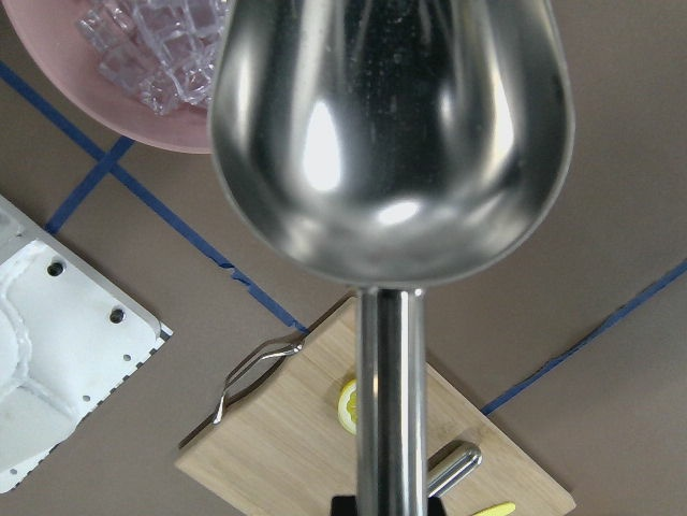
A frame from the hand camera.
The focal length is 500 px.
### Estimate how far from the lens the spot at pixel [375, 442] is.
About 10.1 centimetres

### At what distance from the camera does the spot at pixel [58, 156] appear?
About 37.9 centimetres

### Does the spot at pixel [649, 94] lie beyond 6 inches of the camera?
Yes

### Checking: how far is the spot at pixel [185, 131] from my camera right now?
About 30.2 centimetres

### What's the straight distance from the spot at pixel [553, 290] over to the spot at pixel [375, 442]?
About 37.6 centimetres

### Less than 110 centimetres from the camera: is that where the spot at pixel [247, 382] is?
Yes

